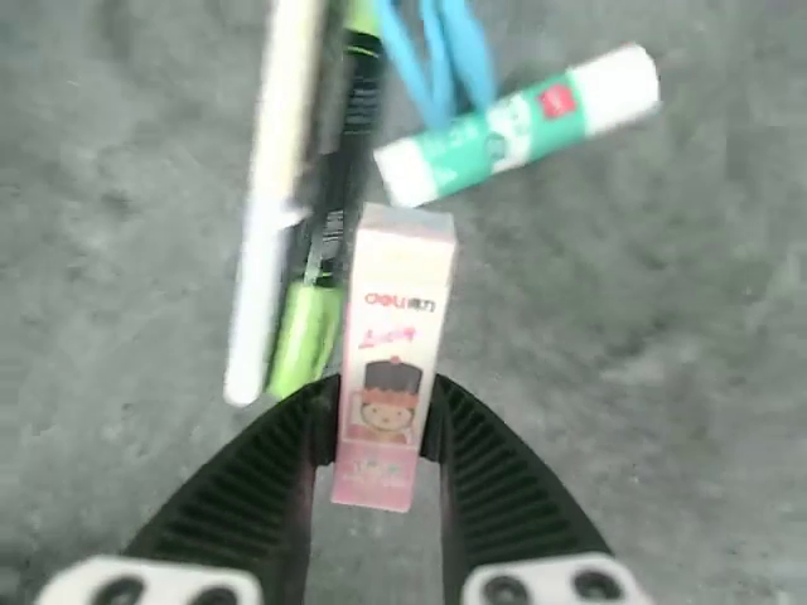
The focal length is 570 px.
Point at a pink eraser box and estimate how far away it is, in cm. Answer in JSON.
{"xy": [385, 366], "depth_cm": 11.8}
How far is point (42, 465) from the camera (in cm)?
19.6
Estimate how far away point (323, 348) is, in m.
0.18
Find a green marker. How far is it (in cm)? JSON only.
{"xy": [322, 279], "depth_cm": 17.7}
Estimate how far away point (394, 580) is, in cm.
21.5
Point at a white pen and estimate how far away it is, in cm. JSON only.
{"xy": [271, 214], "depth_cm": 16.8}
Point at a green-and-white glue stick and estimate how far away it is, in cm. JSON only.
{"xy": [517, 120], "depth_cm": 15.8}
